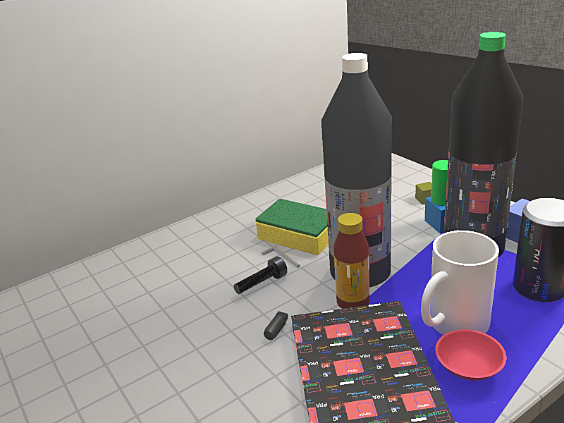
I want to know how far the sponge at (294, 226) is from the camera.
About 0.875 meters
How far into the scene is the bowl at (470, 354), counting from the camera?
About 0.660 meters
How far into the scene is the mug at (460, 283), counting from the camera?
About 0.648 meters
